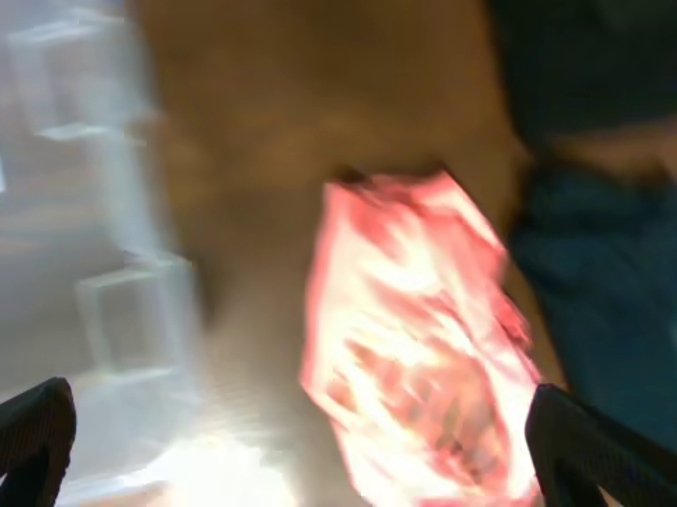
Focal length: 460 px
Question: One statement says the black garment near 629,251 is right of the image centre; another says it is left. Which should be accepted, the second or the first?
Answer: the first

Question: Poking the black garment near 629,251 so it moves toward the image's vertical centre line: left or right side?
Answer: right

